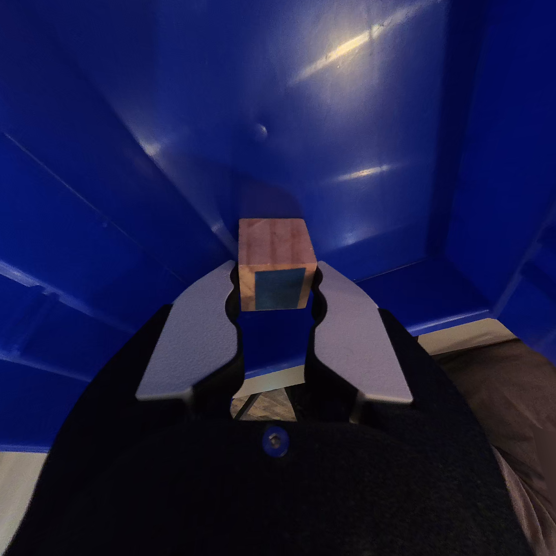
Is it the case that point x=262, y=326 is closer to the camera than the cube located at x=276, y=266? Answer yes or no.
No.
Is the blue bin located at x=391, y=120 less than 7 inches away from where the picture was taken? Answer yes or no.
Yes.
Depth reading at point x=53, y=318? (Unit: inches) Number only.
3.7
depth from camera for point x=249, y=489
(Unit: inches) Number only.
1.7
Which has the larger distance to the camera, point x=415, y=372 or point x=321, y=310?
point x=321, y=310
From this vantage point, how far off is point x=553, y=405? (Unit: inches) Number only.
12.1
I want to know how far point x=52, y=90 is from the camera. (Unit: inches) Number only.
3.4
